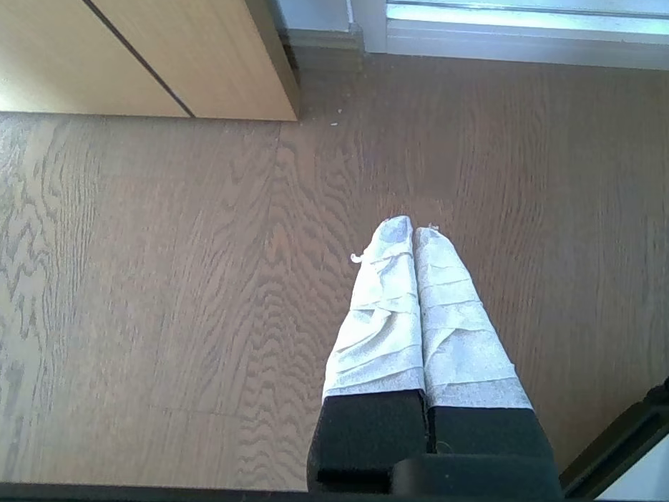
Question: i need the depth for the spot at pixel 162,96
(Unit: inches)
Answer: Roughly 25.3 in from the viewpoint.

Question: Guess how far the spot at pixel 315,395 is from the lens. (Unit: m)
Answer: Approximately 0.627 m.

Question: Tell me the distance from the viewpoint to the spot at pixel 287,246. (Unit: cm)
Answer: Estimated at 67.0 cm.

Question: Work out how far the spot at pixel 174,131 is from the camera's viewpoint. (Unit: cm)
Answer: About 72.1 cm.

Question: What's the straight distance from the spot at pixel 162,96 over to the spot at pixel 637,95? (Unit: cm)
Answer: Just about 67.4 cm.

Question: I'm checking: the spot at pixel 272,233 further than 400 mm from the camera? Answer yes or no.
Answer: yes

